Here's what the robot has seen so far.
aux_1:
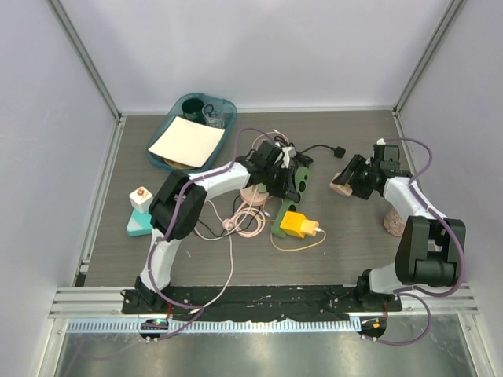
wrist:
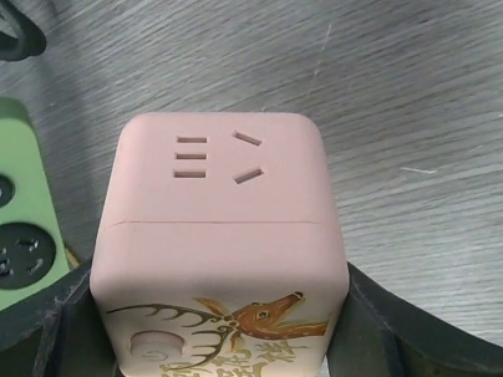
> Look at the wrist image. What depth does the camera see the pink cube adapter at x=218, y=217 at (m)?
0.108 meters
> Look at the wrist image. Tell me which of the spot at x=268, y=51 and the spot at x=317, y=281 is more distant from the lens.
the spot at x=268, y=51
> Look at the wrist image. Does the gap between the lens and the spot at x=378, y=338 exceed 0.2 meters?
no
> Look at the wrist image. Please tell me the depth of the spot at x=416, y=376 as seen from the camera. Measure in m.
0.073 meters
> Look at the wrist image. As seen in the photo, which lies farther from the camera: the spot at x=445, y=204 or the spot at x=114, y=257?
the spot at x=445, y=204
